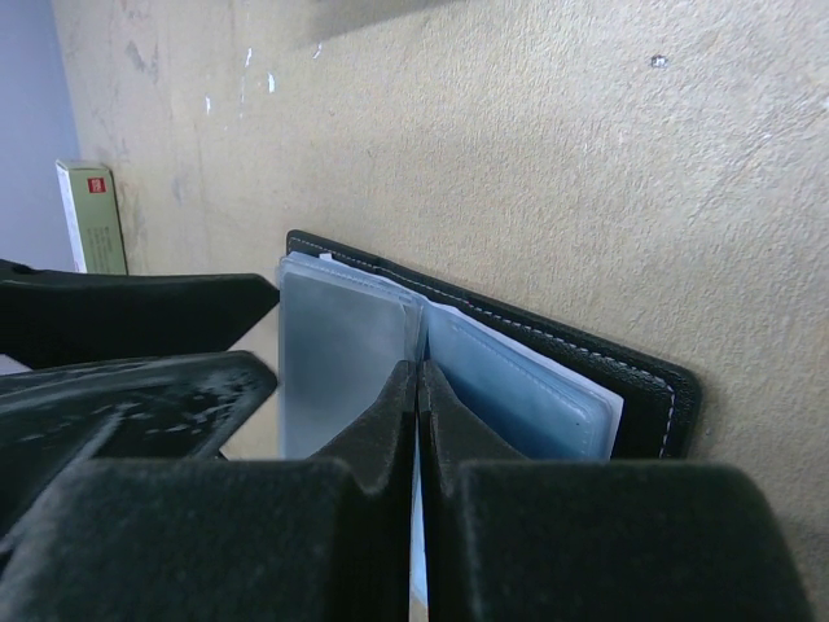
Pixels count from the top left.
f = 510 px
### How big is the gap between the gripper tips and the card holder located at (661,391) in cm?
7.0

